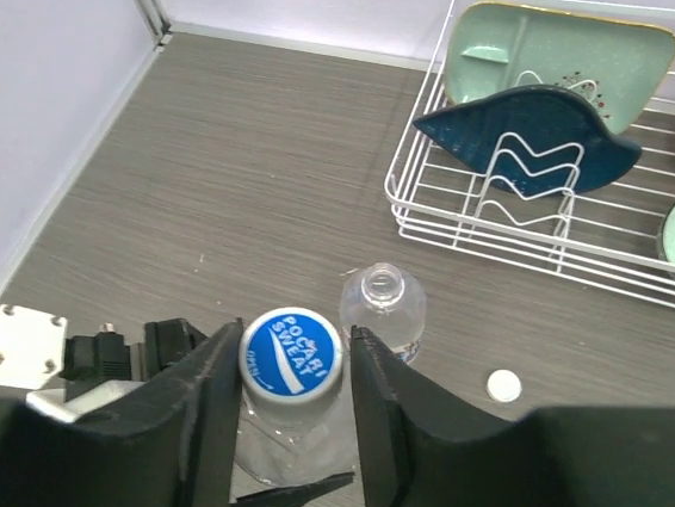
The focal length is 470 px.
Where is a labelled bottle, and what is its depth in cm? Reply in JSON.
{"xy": [382, 298], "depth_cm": 33.8}
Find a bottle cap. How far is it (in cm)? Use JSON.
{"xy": [292, 352], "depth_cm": 12.5}
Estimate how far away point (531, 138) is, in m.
0.478
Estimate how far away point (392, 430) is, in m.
0.078
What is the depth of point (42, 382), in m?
0.126
